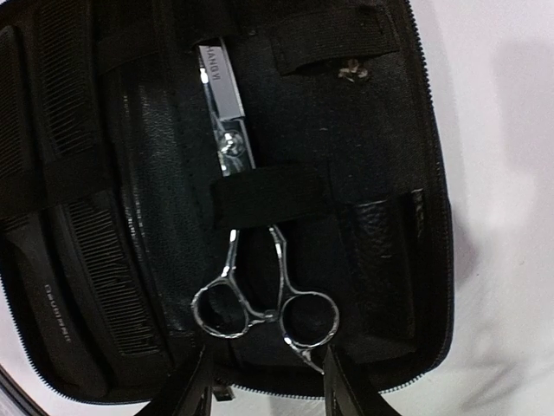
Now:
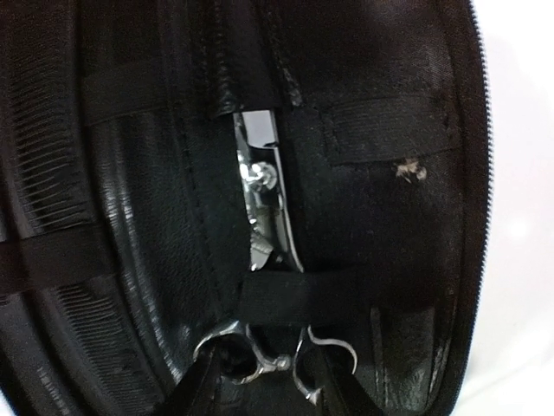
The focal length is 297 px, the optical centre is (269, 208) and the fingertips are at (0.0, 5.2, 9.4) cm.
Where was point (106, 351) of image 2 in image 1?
[103, 262]
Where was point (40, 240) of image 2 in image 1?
[57, 164]
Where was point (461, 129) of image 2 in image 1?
[395, 33]
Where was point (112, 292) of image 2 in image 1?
[111, 204]
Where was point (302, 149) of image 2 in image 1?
[257, 66]
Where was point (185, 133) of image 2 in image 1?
[170, 67]
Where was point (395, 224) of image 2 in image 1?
[346, 121]
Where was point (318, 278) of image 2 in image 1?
[279, 171]
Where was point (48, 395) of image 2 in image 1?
[52, 312]
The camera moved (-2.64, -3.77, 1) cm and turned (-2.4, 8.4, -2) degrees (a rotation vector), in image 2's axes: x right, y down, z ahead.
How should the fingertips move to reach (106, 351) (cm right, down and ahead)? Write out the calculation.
Same point in image 1: (103, 262)
Lens distortion: too large to triangulate
Estimated depth ≈ 9.2 cm
Right of the camera ≈ -6.2 cm
Down from the camera ≈ 5.4 cm
From the fingertips = (right, down, depth) - fingertips = (-6.2, 5.4, 9.2) - (0.0, 5.2, 9.4) = (-6.2, 0.2, -0.2) cm
Between the fingers? no
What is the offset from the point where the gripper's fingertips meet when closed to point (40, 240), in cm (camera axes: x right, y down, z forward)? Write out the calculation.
Same point in image 1: (57, 164)
Lens distortion: too large to triangulate
Estimated depth ≈ 8.2 cm
Right of the camera ≈ -8.1 cm
Down from the camera ≈ 1.1 cm
From the fingertips = (right, down, depth) - fingertips = (-8.1, 1.1, 8.2) - (0.0, 5.2, 9.4) = (-8.1, -4.1, -1.2) cm
Between the fingers? no
